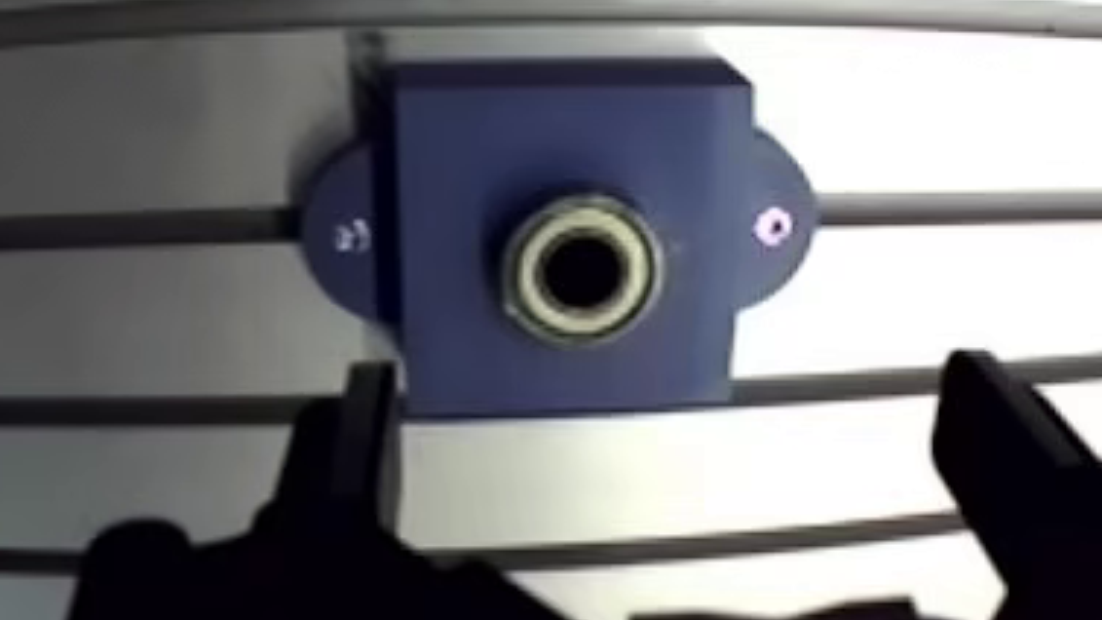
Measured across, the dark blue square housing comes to 0.07 meters.
